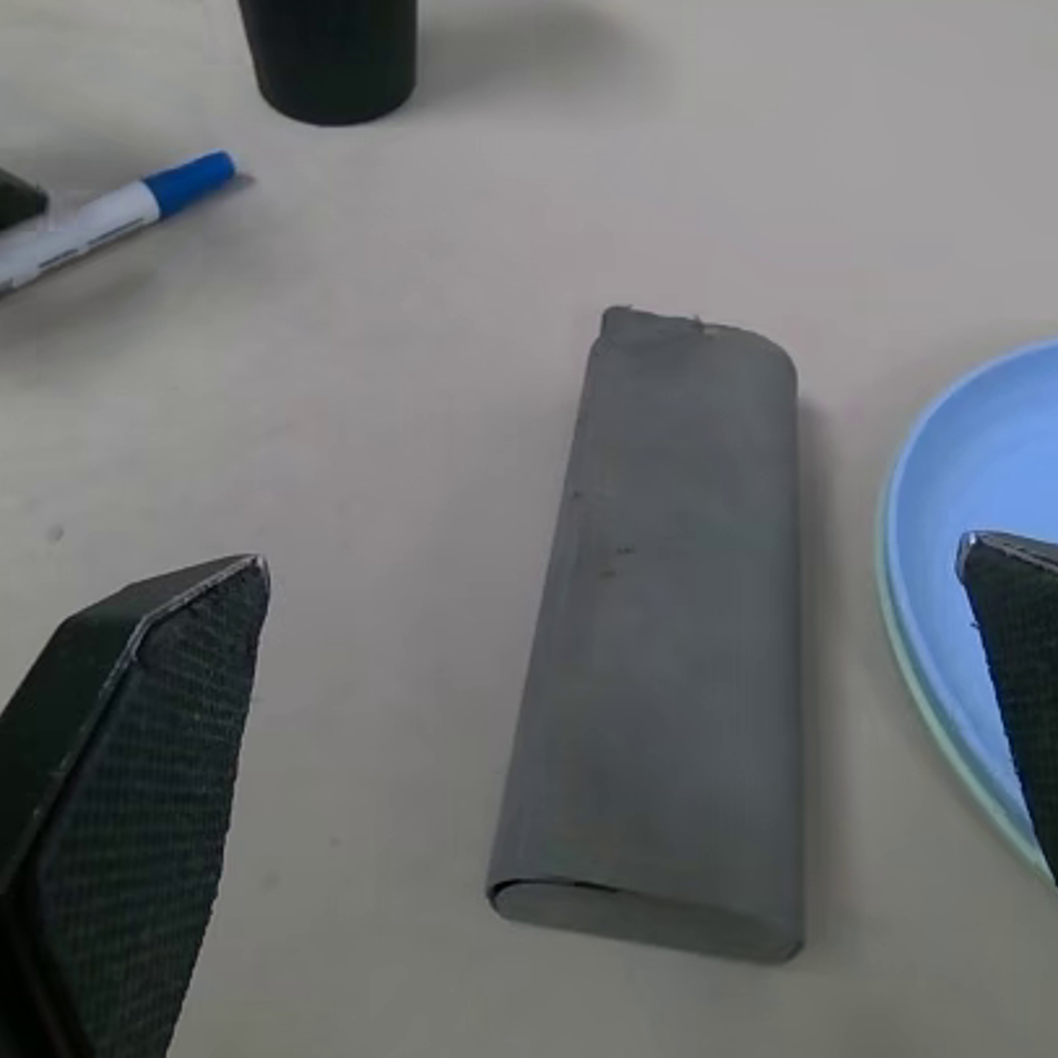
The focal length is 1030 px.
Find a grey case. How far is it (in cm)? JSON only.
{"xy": [653, 781], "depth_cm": 20.5}
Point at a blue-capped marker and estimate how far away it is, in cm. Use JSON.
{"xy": [35, 250], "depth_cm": 32.2}
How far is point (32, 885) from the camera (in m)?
0.059
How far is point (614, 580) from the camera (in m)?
0.235
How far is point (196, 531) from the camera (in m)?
0.266
